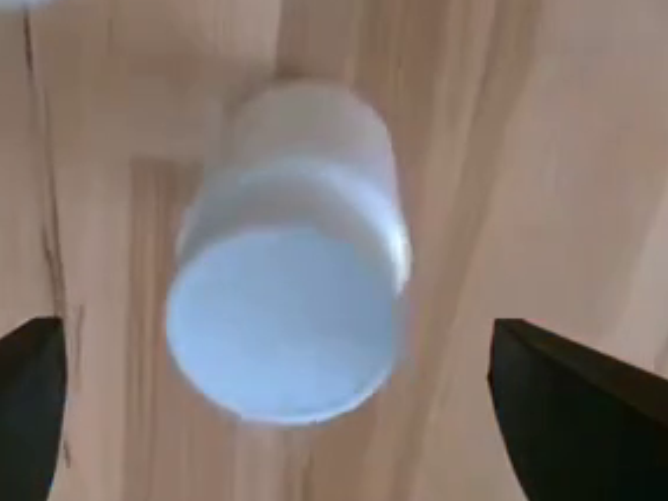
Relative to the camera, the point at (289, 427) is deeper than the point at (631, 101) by 3.9 cm.
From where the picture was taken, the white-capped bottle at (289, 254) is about 10.7 cm away.
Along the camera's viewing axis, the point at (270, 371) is 11.5 cm out.
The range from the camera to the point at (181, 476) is 21.7 cm.
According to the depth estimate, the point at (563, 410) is 9.3 cm from the camera.
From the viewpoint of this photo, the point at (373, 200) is 12.3 cm away.
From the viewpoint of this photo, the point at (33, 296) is 19.1 cm away.
